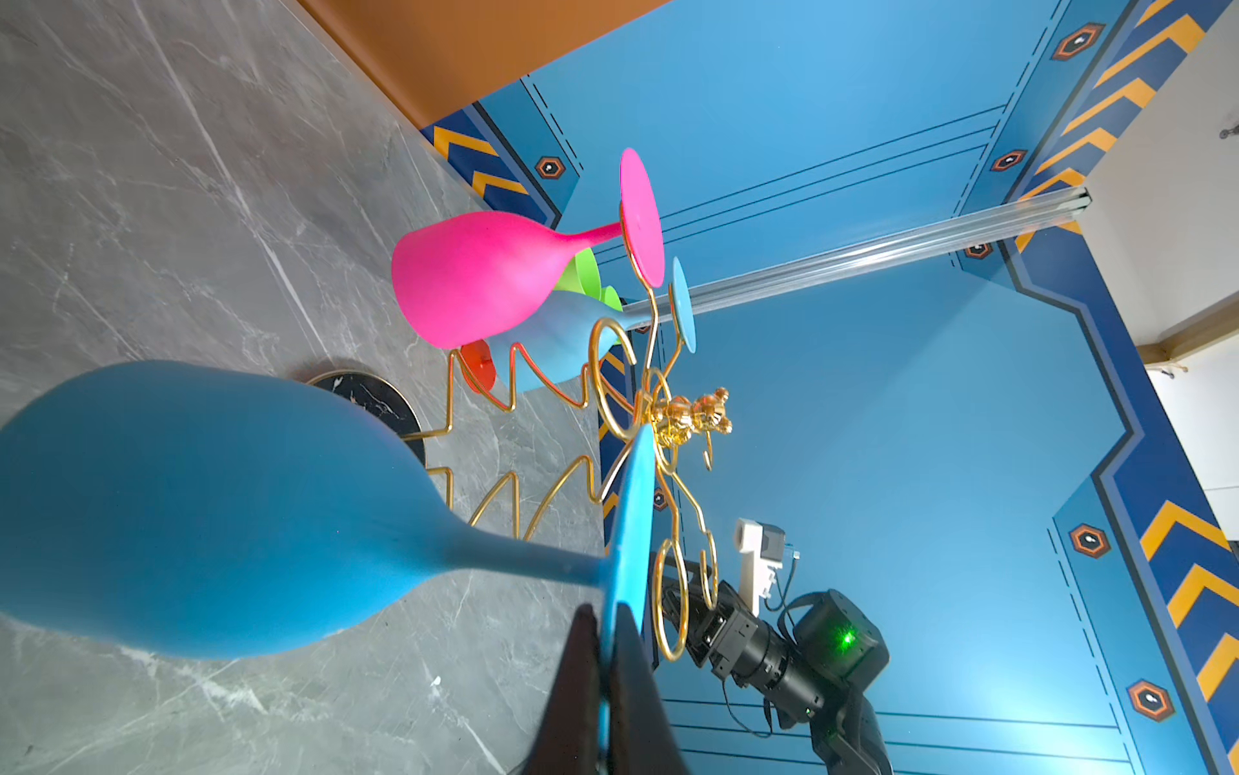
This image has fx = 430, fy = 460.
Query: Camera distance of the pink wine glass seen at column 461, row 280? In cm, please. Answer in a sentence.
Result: Measured from the camera, the pink wine glass seen at column 461, row 280 is 27.2 centimetres away.
